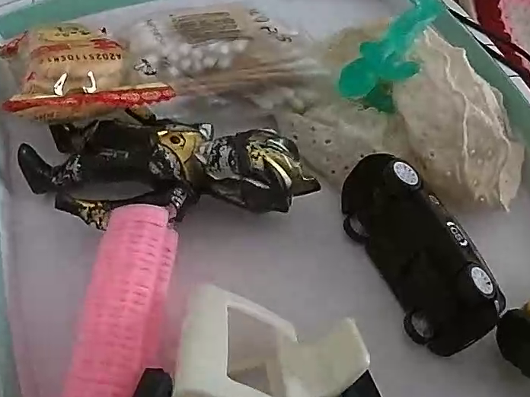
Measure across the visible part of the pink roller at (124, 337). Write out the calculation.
True size ≈ 2.6 cm
Opposite edges: (76, 326), (162, 346)
Size in pixels = √((162 - 76)² + (346 - 326)²) = 88 px
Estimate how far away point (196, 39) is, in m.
0.17
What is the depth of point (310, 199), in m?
0.18
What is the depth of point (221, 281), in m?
0.16
